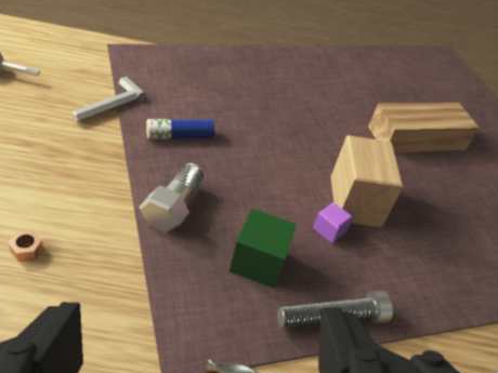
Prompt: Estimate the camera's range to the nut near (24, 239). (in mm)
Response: 316 mm or so.

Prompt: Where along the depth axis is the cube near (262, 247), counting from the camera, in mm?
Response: Somewhere near 307 mm.

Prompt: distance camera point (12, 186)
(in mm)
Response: 348 mm.

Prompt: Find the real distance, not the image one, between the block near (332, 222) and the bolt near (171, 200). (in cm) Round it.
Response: It's about 11 cm.

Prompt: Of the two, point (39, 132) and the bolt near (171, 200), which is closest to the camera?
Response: The bolt near (171, 200) is closer.

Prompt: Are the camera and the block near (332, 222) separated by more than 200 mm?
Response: yes

